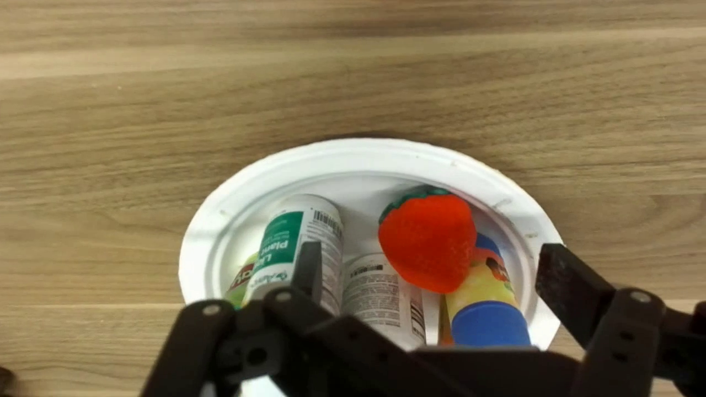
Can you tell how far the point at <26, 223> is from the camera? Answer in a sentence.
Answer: In this image, the depth of the point at <26, 223> is roughly 23.7 centimetres.
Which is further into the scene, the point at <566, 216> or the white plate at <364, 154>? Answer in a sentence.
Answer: Checking the point at <566, 216> against the white plate at <364, 154>, the farther from the camera turns out to be the point at <566, 216>.
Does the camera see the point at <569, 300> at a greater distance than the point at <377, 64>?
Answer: No.
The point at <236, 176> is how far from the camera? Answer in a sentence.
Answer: The camera is separated from the point at <236, 176> by 18.9 centimetres.
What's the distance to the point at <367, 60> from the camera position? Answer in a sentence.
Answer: In camera coordinates, the point at <367, 60> has a depth of 17.5 centimetres.
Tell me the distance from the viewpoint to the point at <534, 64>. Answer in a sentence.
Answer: The point at <534, 64> appears at a camera distance of 17.2 centimetres.
